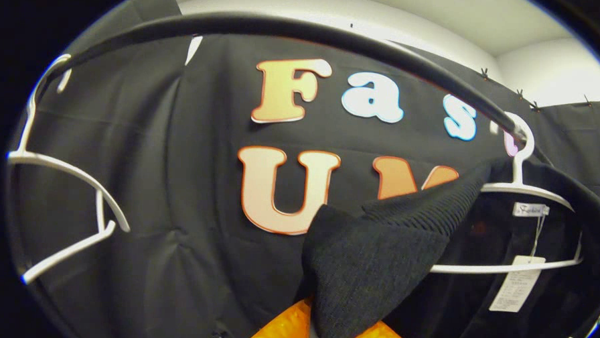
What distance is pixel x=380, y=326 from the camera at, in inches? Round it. 3in
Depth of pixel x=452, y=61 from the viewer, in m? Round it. 0.73m
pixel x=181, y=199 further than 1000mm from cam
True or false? False
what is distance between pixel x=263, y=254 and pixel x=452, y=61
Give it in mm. 1290mm
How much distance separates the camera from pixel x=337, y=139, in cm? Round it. 67cm
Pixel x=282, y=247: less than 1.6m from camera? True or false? True
